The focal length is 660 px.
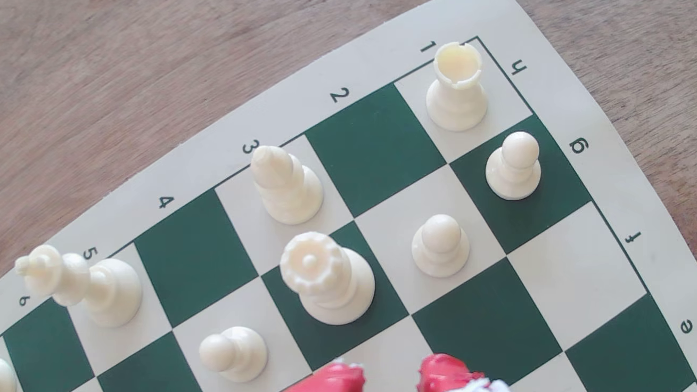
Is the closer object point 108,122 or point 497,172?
point 497,172

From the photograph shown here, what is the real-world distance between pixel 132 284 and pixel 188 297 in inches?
0.83

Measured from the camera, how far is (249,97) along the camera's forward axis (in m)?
0.242

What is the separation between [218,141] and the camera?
23.7 cm

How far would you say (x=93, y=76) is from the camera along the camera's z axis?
0.257m

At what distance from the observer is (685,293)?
199mm

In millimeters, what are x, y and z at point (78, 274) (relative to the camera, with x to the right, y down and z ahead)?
(-85, 23, 190)

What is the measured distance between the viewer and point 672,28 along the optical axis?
0.229 metres

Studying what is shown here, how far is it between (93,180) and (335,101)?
100 millimetres

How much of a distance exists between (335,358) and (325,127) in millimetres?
81

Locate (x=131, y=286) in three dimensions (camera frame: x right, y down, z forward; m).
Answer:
(-0.077, 0.031, 0.220)

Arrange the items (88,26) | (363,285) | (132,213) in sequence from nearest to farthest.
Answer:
(363,285) → (132,213) → (88,26)

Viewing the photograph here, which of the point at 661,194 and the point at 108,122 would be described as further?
the point at 108,122

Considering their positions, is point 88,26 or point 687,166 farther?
point 88,26

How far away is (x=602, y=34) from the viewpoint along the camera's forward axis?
0.232m

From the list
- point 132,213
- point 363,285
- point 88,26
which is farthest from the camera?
point 88,26

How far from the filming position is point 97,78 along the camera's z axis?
0.257 meters

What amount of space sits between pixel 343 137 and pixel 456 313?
0.239 feet

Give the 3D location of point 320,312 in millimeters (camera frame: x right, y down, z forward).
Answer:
(-9, 37, 207)

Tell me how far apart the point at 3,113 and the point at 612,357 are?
0.890 ft

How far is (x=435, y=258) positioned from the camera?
8.20 inches

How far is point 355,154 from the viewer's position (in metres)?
0.229

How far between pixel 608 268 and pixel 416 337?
0.069 m
